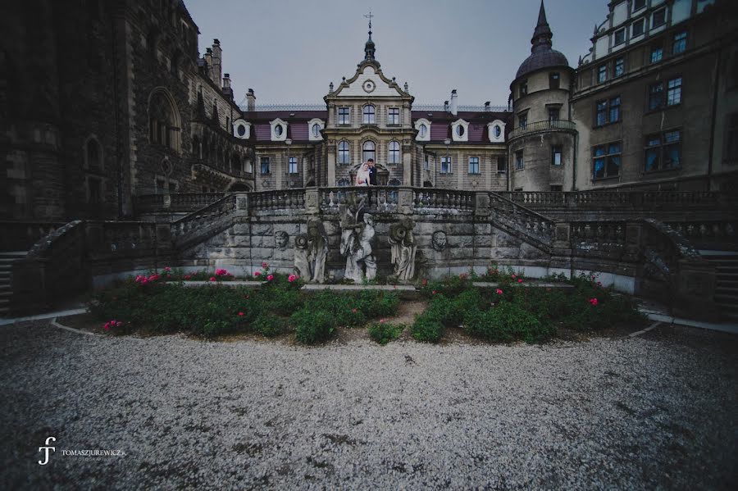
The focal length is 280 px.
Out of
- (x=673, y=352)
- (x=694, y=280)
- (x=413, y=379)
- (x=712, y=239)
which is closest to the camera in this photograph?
(x=413, y=379)

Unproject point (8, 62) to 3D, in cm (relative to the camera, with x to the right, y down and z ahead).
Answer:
(-1492, -757, 1147)

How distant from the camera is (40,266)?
6875mm

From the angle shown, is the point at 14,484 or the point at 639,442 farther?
the point at 639,442

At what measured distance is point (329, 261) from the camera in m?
8.94

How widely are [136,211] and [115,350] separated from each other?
53.0 ft

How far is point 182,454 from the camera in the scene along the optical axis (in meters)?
2.64

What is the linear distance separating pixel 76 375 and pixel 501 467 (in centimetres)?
564

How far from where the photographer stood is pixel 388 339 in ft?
17.0

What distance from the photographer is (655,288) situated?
24.1ft

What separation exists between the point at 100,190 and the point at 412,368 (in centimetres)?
1948

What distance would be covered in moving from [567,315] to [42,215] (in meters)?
19.9

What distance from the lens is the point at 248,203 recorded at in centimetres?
1033

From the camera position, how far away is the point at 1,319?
20.9ft

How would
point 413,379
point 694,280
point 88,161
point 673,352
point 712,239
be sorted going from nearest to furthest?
1. point 413,379
2. point 673,352
3. point 694,280
4. point 712,239
5. point 88,161

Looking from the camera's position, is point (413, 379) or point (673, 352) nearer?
point (413, 379)

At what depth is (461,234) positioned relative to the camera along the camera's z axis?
10000 millimetres

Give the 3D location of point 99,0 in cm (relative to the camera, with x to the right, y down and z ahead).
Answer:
(-1470, -1338, 1512)

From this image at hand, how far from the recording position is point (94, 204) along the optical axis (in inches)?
583

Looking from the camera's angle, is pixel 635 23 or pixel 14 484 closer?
pixel 14 484

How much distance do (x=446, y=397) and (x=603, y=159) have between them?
27.8 metres

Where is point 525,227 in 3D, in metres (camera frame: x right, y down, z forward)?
(5.67, -0.65, 10.05)

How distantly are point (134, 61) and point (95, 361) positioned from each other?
20.6 meters
